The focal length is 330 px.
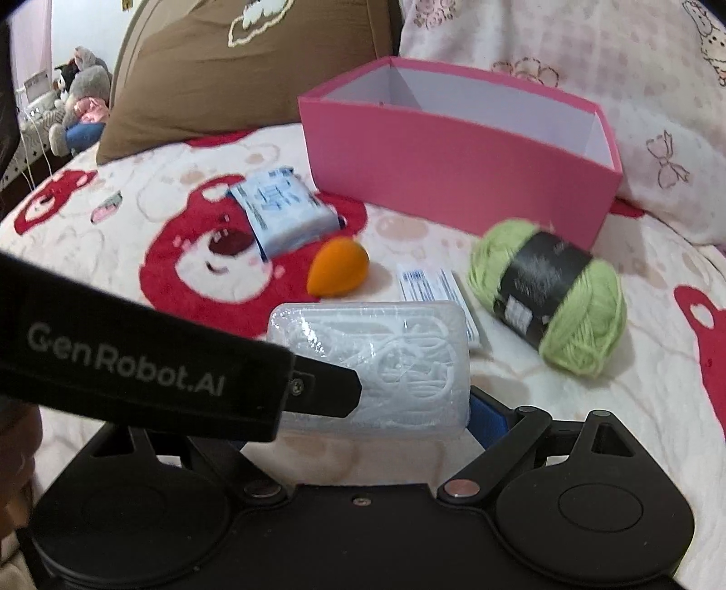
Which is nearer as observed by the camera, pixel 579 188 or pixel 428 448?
pixel 428 448

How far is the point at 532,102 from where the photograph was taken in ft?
1.045

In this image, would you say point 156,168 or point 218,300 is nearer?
point 218,300

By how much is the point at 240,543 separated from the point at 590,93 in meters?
0.506

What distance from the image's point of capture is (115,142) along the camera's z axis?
49.3cm

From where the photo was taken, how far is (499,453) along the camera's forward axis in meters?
0.067

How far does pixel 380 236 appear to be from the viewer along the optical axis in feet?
1.005

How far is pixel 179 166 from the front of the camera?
1.455ft

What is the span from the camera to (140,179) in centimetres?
44.0

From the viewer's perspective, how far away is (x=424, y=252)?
0.290 m

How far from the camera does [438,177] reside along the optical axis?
268 mm

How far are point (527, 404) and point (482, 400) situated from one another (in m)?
0.110

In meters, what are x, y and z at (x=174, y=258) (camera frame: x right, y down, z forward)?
(-0.188, -0.055, 0.302)

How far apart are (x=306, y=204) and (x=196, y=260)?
0.395ft

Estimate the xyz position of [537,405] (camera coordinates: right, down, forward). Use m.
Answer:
(0.113, 0.059, 0.191)

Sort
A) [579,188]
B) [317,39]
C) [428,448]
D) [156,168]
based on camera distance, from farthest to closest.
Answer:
[156,168] → [317,39] → [579,188] → [428,448]

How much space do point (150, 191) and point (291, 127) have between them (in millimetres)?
236

